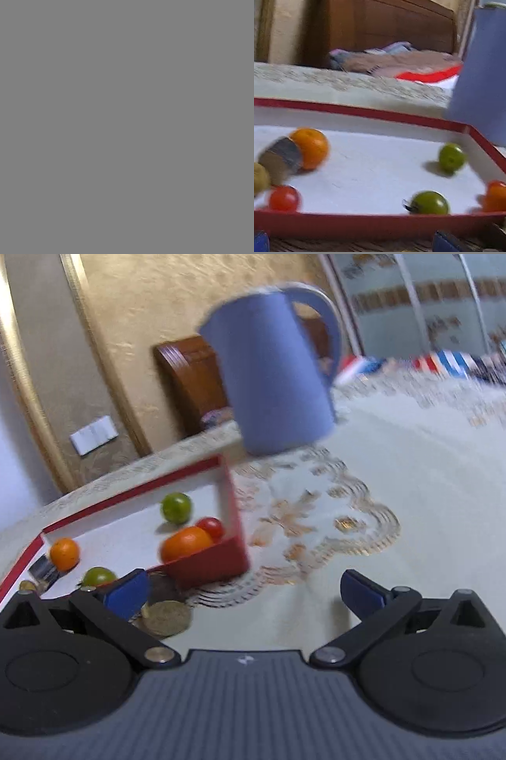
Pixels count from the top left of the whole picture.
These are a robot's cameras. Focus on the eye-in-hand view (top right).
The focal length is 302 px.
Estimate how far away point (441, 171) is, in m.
0.337
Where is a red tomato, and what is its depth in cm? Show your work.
Location: (283, 197)
Edge pixels: (268, 198), (301, 200)
Size in pixels = √((301 − 268)² + (200 − 198)²) = 33 px
True size ≈ 2.4 cm
Distance from the camera = focal length × true size ÷ size in pixels = 302 × 2.4 ÷ 33 = 22.0 cm
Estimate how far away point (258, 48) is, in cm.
101.6
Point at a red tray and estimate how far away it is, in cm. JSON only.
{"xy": [355, 226], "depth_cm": 20.5}
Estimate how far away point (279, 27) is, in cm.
108.3
